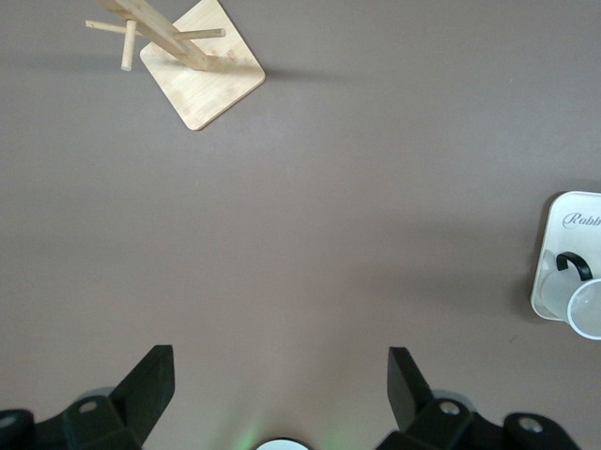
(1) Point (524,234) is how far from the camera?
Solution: 612mm
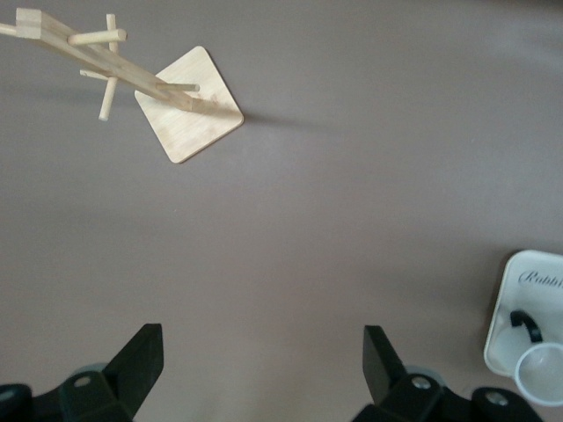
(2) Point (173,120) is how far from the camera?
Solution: 634mm
